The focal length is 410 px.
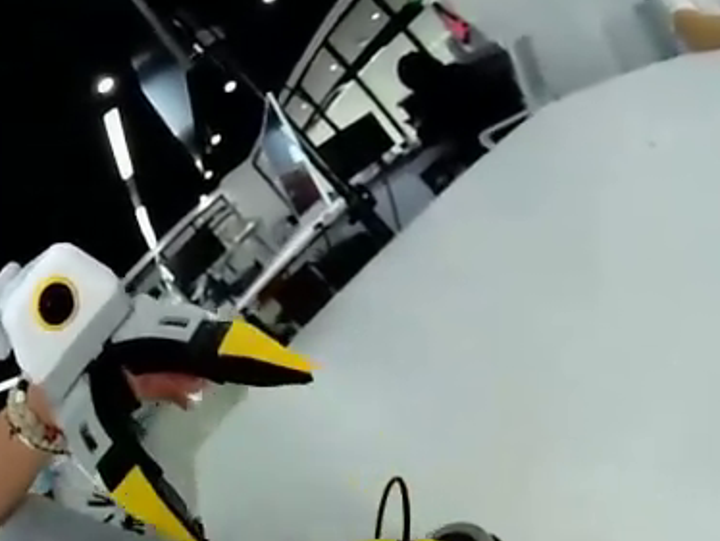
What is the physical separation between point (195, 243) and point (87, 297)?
3.560 metres

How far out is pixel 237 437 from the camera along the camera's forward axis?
470mm

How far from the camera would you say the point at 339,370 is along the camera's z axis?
1.372 ft

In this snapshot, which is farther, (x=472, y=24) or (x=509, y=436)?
(x=472, y=24)

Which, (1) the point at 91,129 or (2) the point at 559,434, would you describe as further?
(1) the point at 91,129

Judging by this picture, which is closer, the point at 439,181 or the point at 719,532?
the point at 719,532

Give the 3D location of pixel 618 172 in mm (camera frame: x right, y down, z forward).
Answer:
(261, -114, 353)

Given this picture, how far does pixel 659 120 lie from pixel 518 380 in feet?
1.403

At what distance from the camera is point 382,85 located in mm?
3681

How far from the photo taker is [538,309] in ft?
0.867

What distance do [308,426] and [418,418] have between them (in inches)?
5.59

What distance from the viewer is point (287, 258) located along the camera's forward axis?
689 millimetres

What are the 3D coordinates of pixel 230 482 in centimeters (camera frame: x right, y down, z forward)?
(-14.5, 21.8, 37.5)

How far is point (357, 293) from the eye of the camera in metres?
0.619

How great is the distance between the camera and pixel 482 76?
6.416 ft

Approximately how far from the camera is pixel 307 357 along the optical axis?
533mm

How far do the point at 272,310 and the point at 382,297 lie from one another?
12.051ft
